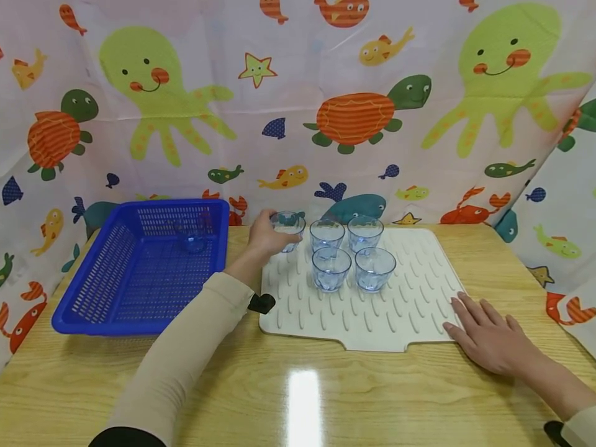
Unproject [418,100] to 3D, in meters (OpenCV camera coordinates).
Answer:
(0.208, -0.239, 0.563)

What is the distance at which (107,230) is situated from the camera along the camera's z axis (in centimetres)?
59.1

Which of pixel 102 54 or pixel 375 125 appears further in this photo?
pixel 375 125

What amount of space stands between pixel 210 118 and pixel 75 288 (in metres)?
0.422

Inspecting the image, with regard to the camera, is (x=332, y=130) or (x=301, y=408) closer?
(x=301, y=408)

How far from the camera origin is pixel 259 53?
49.3 cm

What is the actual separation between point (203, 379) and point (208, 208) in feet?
1.271

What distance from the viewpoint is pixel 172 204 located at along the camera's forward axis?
0.670 m

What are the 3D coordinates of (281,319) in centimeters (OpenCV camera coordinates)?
(-3.1, 19.8, 56.4)

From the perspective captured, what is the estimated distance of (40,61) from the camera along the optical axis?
465 millimetres

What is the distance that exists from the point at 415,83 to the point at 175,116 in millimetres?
436

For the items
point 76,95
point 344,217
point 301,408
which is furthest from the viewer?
point 344,217

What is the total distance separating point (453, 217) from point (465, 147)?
0.203 m

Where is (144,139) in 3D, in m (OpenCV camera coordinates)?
(-0.314, -0.193, 0.583)

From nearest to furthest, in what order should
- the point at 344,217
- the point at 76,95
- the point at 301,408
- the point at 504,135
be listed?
the point at 301,408, the point at 76,95, the point at 504,135, the point at 344,217

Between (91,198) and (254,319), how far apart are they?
0.496m

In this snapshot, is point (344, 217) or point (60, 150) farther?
point (344, 217)

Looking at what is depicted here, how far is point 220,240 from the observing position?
0.586 meters

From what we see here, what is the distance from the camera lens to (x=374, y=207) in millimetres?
774

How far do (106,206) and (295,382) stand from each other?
60.6 cm

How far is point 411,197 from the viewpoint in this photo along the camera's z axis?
2.413 feet

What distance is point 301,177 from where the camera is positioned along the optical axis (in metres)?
0.678

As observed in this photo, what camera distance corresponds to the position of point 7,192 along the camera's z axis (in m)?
0.429
